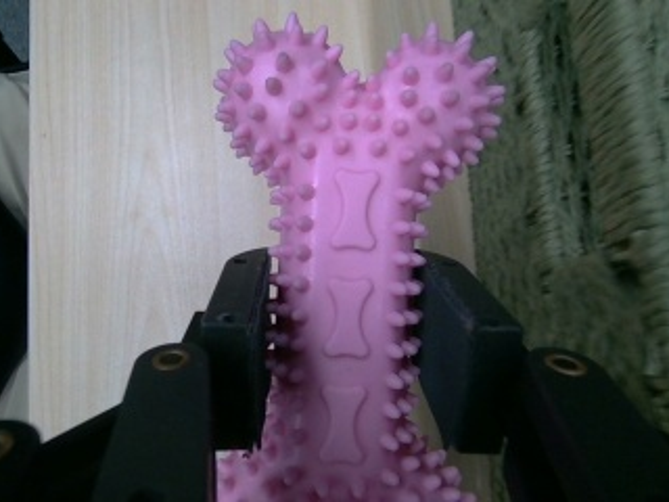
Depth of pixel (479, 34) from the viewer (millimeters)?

211 mm.

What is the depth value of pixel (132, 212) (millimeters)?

232 mm.

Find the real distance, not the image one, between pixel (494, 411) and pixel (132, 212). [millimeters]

212 mm.

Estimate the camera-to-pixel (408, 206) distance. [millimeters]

79 mm.

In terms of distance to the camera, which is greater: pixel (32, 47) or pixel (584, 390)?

Pixel (32, 47).

